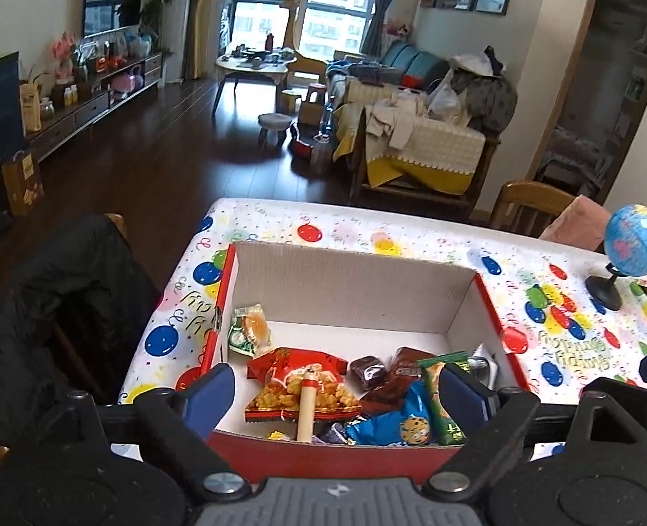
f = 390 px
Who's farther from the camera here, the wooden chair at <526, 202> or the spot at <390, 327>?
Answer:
the wooden chair at <526, 202>
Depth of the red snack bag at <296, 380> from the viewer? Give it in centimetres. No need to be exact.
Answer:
32 centimetres
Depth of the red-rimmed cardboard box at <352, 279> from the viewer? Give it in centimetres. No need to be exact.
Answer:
43 centimetres
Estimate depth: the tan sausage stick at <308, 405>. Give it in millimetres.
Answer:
306 millimetres
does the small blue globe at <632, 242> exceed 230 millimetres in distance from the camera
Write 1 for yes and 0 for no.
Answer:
1
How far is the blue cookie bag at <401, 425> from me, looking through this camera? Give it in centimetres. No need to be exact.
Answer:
31 centimetres
